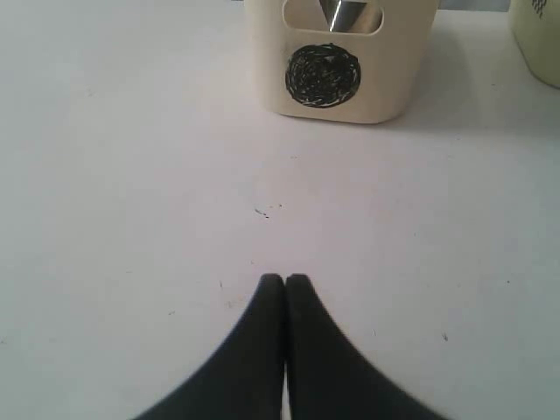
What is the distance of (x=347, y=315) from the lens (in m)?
0.266

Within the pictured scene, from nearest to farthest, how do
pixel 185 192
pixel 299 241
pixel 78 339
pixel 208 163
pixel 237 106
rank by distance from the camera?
1. pixel 78 339
2. pixel 299 241
3. pixel 185 192
4. pixel 208 163
5. pixel 237 106

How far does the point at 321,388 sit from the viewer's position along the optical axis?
67 mm

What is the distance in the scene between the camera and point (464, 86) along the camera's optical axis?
48.8 centimetres

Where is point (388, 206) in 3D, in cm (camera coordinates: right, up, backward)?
(8.7, -1.2, -34.1)

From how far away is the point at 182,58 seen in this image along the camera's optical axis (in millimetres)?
530

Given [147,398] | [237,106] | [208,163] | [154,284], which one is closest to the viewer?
[147,398]

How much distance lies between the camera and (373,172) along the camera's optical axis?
0.372 m

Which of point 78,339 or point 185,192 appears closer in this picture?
point 78,339

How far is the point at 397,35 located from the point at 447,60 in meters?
0.223

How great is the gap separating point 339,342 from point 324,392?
0.69 inches

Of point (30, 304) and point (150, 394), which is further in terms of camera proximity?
point (30, 304)

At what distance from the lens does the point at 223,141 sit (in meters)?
0.404

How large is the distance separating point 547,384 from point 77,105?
455 mm

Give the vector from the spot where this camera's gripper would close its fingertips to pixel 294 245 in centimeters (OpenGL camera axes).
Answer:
(1.0, -0.7, -18.9)

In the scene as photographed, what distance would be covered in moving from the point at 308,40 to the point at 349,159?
10.8cm

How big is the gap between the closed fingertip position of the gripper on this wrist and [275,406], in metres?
0.056

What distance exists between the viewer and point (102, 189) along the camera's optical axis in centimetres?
35.2

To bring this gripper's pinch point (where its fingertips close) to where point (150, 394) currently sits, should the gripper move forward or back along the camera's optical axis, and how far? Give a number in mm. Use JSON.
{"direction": "forward", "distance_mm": 110}

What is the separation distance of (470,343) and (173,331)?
174 mm

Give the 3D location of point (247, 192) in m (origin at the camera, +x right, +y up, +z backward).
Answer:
(-0.026, -0.002, -0.350)

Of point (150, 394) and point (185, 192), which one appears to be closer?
point (150, 394)

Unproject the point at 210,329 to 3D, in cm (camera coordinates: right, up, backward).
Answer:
(-4.1, -8.3, -25.8)

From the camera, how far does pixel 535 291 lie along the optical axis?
0.283 metres

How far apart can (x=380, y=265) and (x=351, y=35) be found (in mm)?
184

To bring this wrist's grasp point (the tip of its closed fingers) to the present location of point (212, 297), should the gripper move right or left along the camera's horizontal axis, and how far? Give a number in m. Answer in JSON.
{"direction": "left", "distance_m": 0.044}

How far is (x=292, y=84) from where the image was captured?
0.395 m
